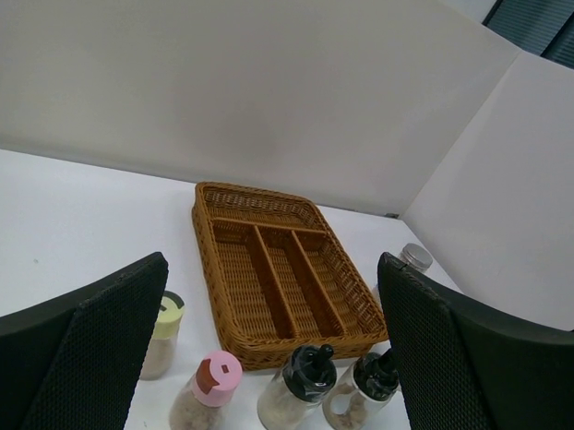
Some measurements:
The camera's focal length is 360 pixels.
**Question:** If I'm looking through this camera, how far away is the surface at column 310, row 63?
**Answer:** About 777 millimeters

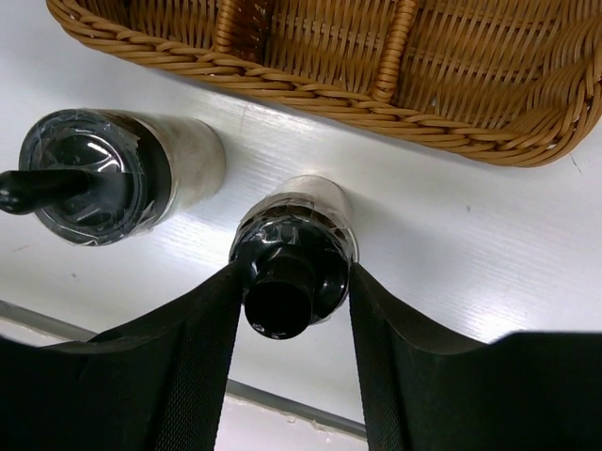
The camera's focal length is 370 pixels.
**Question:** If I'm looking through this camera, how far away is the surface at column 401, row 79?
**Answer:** About 230 millimeters

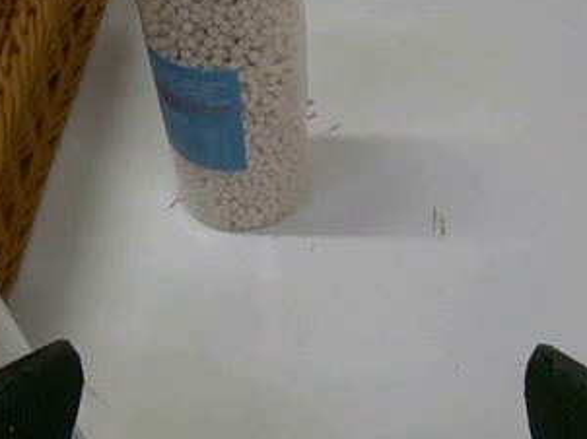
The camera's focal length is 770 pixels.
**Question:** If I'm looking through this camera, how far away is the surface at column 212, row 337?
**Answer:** About 299 millimeters

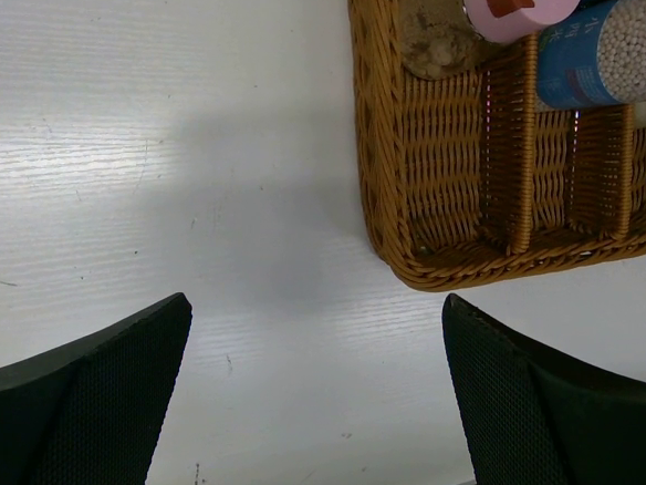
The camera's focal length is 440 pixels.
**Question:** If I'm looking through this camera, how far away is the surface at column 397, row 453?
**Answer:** About 374 millimeters

